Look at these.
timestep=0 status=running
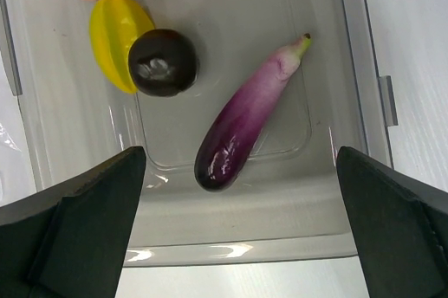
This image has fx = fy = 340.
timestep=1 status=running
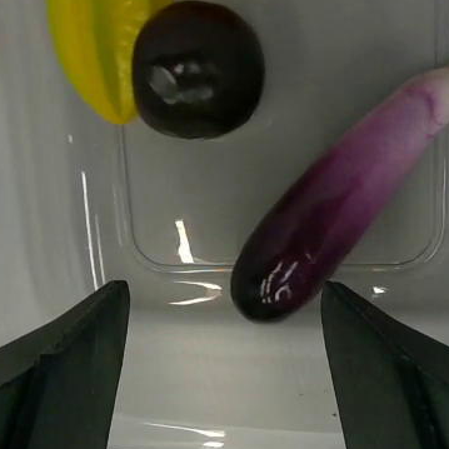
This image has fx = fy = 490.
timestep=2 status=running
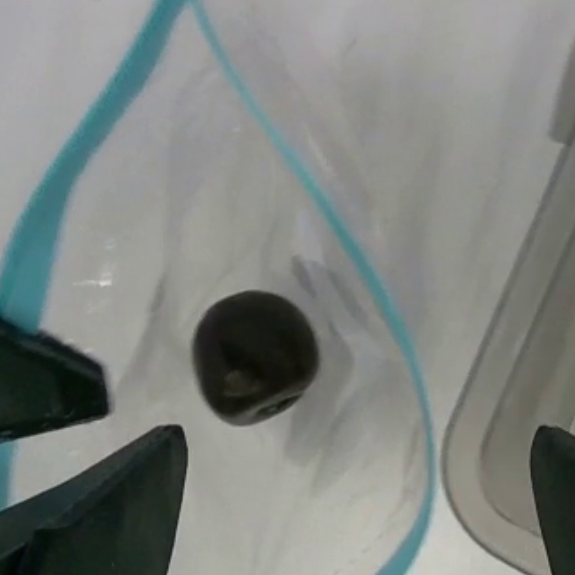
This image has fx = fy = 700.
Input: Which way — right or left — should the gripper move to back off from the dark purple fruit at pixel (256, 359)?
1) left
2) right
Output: 2
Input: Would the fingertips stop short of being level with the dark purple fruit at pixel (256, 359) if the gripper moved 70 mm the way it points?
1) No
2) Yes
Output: 2
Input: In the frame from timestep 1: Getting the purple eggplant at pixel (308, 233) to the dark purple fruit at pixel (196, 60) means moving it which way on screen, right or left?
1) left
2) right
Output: 1
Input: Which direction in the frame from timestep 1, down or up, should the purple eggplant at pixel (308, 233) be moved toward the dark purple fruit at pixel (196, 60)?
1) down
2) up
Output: 2
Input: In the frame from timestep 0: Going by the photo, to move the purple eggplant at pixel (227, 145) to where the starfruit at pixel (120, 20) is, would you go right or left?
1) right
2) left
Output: 2
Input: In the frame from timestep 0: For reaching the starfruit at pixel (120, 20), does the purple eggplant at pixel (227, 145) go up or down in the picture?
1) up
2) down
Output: 1
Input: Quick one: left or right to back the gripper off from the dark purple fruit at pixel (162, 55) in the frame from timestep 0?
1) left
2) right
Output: 2
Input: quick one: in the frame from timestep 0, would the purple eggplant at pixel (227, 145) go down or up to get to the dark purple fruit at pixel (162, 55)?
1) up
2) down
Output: 1
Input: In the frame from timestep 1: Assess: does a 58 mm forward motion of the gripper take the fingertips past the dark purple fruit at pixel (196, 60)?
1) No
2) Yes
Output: 1
